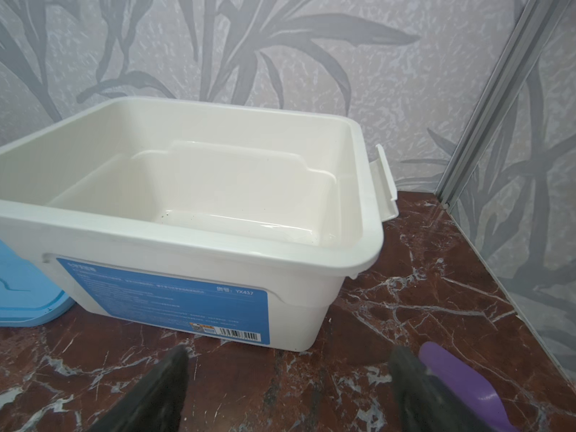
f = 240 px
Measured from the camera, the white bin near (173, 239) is 144 mm away.
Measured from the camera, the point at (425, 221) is 442 mm away.
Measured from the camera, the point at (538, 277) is 353 mm away.
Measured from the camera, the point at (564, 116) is 330 mm away.
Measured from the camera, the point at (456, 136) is 481 mm away.
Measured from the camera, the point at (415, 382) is 75 mm away.
